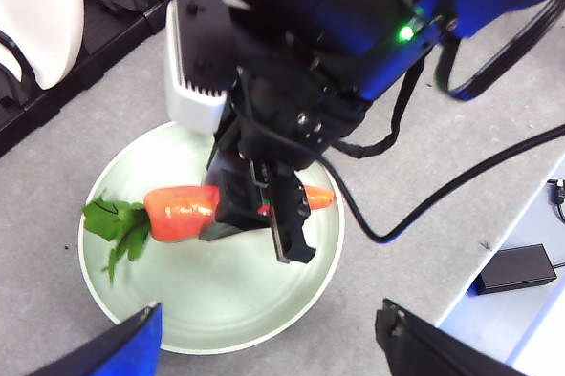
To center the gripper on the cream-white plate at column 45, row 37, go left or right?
left
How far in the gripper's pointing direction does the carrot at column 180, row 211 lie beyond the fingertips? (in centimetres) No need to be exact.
17 centimetres
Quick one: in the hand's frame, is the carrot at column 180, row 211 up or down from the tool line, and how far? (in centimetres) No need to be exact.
2 centimetres down
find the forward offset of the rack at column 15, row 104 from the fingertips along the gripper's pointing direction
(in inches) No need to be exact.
12 inches
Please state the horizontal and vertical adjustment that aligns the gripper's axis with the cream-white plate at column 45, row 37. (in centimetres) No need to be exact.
20 centimetres left and 9 centimetres up
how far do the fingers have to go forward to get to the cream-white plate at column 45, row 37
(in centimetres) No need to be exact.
30 centimetres
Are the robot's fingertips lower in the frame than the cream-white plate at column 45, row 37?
yes
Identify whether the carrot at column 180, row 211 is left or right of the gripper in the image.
left
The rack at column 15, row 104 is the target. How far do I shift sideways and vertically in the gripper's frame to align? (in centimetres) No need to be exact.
23 centimetres left and 4 centimetres up
